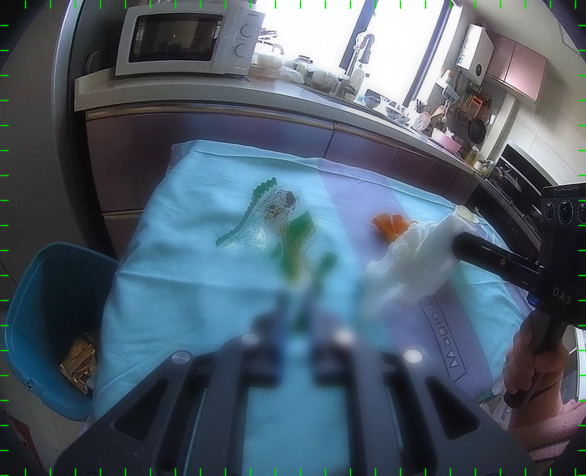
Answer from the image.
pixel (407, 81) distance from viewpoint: 129.3 centimeters.
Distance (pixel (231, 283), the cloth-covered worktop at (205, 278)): 2.3 centimeters.
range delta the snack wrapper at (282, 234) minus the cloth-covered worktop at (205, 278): -7.0 centimeters.
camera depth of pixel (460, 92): 125.8 centimeters.
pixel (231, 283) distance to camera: 18.1 centimeters.
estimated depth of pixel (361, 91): 109.9 centimeters.
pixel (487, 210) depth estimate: 119.9 centimeters.
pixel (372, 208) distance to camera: 35.6 centimeters.
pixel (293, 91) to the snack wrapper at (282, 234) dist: 69.1 centimeters.
